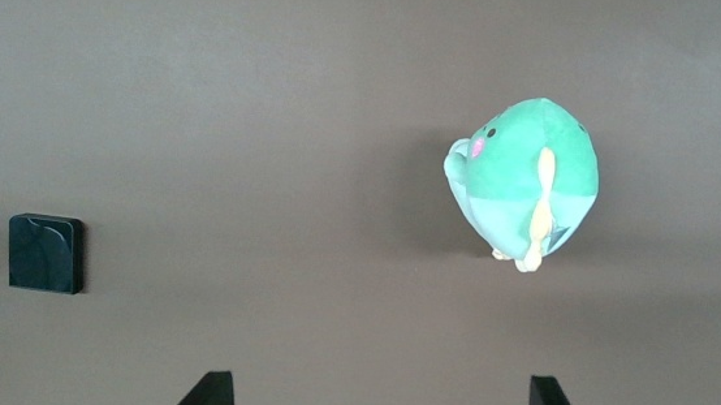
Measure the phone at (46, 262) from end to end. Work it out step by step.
Physical span ~ 8.4 cm
Opposite edges: (46, 216), (46, 291)
Span in the image = 291 - 216 = 75 px
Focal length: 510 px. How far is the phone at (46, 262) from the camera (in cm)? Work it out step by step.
Depth = focal length * physical span / span in the image = 510 * 8.4 / 75 = 57.1 cm
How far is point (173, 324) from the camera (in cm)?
57.4
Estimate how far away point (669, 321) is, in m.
0.557
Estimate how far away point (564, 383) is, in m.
0.570
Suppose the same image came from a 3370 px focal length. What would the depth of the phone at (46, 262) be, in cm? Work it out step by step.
Depth = focal length * physical span / span in the image = 3370 * 8.4 / 75 = 377.4 cm
